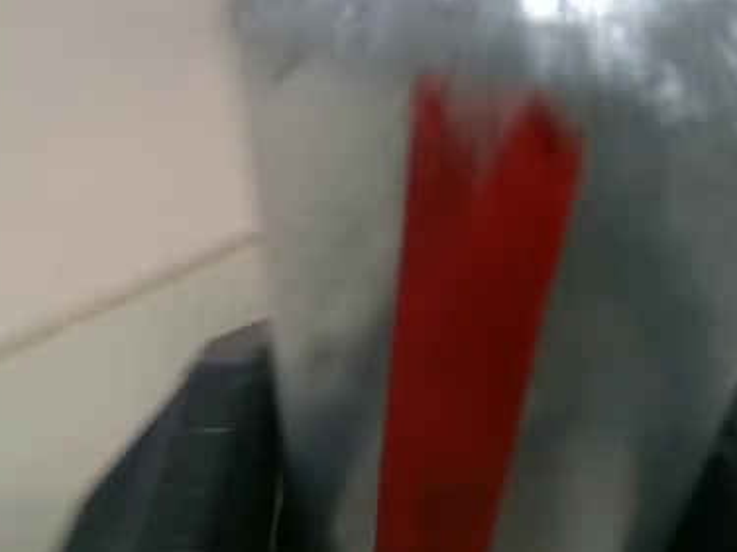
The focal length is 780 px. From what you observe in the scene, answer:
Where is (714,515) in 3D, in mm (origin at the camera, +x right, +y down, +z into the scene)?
(31, 21, 68)

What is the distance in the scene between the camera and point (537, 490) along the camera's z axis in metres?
0.061

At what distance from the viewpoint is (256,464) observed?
6.8 centimetres

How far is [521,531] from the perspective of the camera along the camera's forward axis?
6.3 centimetres

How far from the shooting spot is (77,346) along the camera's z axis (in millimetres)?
151

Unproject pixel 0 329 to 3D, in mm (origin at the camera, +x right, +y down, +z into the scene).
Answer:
(-73, 11, 154)

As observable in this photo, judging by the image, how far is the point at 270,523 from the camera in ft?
0.242

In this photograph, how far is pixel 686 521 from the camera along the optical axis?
0.072 m

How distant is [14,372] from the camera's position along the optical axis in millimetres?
145

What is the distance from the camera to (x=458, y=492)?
0.196 ft

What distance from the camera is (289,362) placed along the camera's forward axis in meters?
0.066

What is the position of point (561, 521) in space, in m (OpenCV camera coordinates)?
(0.016, 0.020, 0.063)
